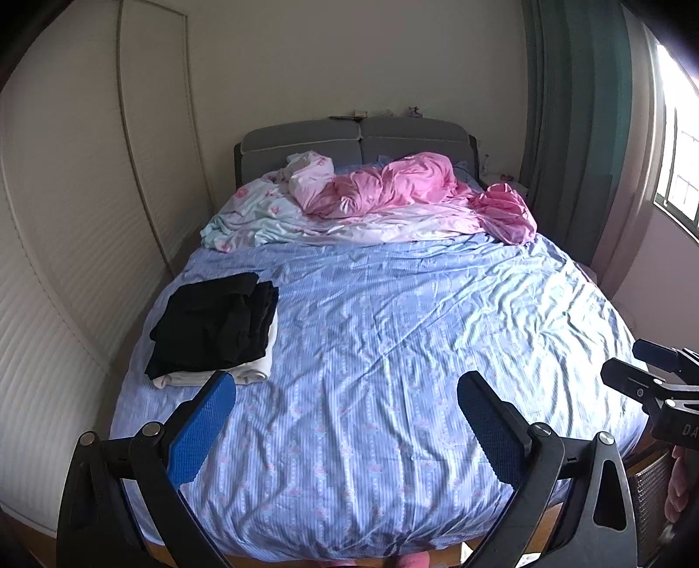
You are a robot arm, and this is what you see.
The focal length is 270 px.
The actual distance between the point at column 194, row 489 and the point at column 341, row 406 is close to 37.1 cm.
Between the point at column 280, row 240 and the point at column 341, row 406, the one lying at greater depth is the point at column 280, row 240.
Comparing how far the point at column 194, row 489 and the point at column 264, row 185 are from the camera, the nearer is the point at column 194, row 489.
The camera is separated from the point at column 564, row 363 by 53.5 cm.
The segment joining the point at column 280, row 240 and the point at column 564, row 363 has a length of 105.8 cm.
The real-world distance between the point at column 141, row 277 and the point at column 210, row 169 is approximately 126.2 cm.
